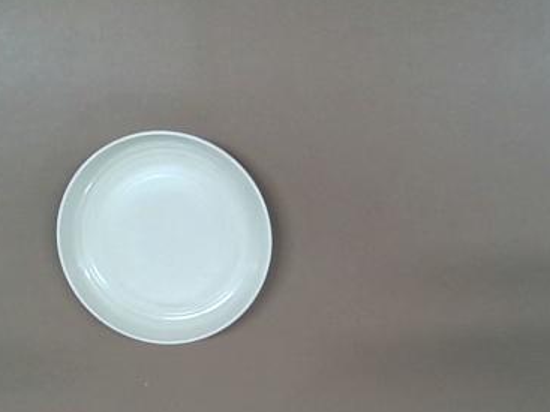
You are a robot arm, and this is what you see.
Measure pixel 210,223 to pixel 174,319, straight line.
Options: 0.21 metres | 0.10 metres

0.10 metres

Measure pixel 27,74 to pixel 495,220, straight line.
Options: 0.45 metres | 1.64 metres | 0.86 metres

0.45 metres

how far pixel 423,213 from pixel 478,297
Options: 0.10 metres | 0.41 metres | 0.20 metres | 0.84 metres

0.10 metres

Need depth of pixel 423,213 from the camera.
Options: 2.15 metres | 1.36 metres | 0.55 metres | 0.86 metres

0.55 metres

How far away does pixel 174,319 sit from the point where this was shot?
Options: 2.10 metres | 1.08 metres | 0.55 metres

0.55 metres

